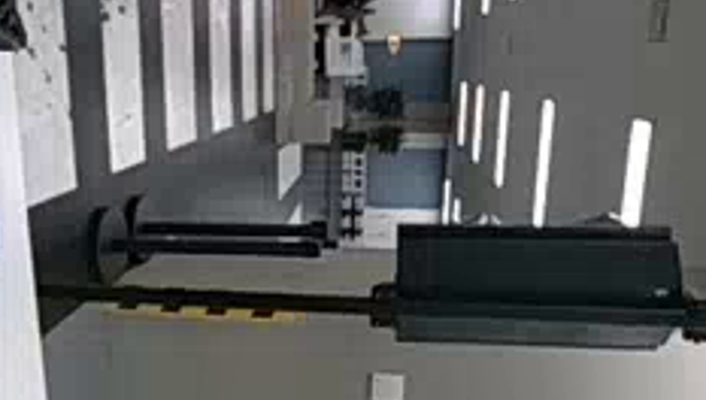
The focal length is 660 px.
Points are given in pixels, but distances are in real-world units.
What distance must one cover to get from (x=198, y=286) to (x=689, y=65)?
114.14 inches

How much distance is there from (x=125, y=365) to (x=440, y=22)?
991.6 centimetres

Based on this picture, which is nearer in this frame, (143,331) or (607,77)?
(143,331)

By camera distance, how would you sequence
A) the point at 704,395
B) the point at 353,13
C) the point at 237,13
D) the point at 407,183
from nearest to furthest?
the point at 704,395
the point at 237,13
the point at 353,13
the point at 407,183

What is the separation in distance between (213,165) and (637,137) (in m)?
2.696

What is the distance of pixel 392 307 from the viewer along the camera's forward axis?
1.746m

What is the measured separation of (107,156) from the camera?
2616 millimetres

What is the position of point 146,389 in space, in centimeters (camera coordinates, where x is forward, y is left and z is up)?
(265.7, 87.4, -80.5)

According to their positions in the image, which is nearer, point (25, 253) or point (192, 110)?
point (25, 253)

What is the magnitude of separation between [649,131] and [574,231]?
2.746 meters

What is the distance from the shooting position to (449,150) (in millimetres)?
12341

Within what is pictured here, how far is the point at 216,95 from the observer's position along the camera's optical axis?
14.097ft

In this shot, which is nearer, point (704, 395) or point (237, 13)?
point (704, 395)

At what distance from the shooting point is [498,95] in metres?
8.947

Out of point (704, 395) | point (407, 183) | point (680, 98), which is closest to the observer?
point (704, 395)

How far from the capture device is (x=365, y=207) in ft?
41.121

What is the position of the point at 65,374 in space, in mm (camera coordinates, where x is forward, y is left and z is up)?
(2257, 1055, -640)

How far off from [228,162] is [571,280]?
3.323 meters

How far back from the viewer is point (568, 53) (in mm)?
6091

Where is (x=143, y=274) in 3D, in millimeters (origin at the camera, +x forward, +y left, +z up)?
(2787, 923, -327)

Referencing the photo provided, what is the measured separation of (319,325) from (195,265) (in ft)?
2.303

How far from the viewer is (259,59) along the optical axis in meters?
5.639

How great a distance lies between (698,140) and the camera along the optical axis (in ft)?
12.034
